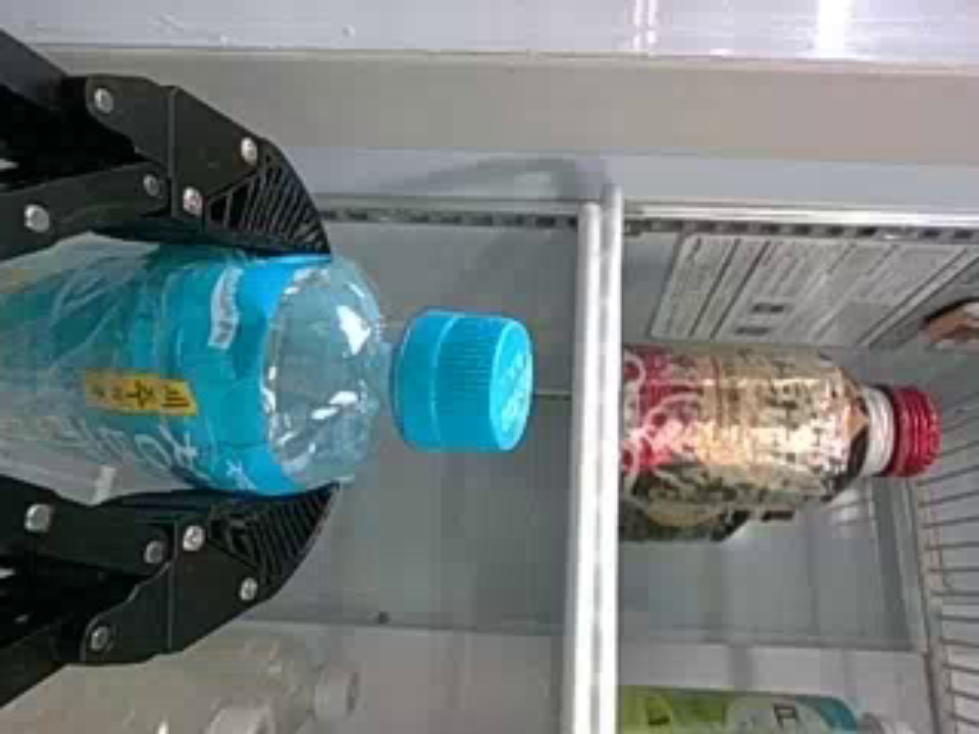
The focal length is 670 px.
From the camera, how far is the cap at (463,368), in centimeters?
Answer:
15.0
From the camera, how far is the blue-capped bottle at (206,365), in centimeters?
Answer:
14.1
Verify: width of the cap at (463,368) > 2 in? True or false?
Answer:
false
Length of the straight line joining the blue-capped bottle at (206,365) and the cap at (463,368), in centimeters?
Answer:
5.5
